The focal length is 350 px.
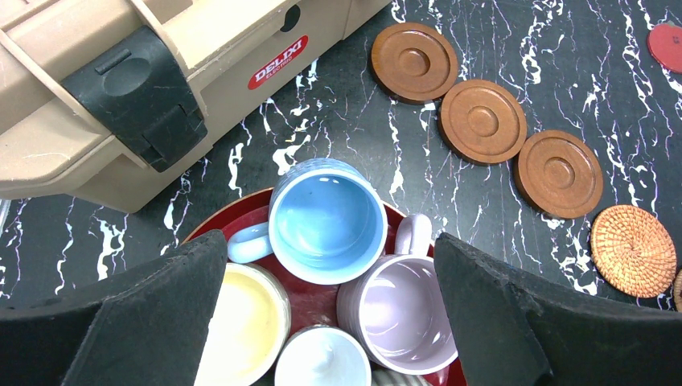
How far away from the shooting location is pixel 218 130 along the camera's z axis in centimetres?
33.9

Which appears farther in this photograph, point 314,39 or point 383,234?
point 314,39

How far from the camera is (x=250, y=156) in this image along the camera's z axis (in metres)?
0.375

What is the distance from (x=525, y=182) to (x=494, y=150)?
5.1 centimetres

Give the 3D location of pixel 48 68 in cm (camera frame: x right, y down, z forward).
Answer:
(-12.4, -5.5, 14.9)

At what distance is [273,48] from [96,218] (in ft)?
0.784

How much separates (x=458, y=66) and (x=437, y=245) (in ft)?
1.196

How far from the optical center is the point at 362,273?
0.271m

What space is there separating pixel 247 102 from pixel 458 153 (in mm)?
241

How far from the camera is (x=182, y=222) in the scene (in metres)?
0.349

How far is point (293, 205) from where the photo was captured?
1.082 ft

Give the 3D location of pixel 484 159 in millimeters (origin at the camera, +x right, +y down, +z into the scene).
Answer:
(172, -42, 399)

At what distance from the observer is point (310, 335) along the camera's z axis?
0.824 feet

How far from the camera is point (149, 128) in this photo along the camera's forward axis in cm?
19.2

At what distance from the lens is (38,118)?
0.548ft

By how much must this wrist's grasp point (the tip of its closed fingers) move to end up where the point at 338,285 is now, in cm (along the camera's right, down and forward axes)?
(0.7, 7.1, 19.7)

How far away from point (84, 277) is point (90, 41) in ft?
0.840

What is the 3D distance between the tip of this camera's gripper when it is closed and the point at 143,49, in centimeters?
12.8

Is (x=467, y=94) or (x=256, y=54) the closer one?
(x=256, y=54)

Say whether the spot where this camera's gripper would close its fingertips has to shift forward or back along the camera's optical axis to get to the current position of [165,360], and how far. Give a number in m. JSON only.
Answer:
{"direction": "back", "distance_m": 0.053}

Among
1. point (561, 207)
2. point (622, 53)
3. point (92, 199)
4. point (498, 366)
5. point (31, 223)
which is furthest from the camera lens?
point (622, 53)

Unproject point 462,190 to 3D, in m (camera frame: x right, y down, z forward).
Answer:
(0.145, -0.006, 0.396)

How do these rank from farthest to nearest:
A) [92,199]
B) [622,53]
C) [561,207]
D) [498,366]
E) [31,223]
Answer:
[622,53] → [561,207] → [31,223] → [92,199] → [498,366]

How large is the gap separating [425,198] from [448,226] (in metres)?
0.039

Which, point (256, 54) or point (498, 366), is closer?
point (498, 366)

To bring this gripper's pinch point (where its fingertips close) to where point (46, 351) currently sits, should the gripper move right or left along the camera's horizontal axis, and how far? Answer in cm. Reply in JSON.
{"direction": "left", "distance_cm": 4.6}

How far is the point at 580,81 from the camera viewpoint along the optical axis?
45.8 centimetres
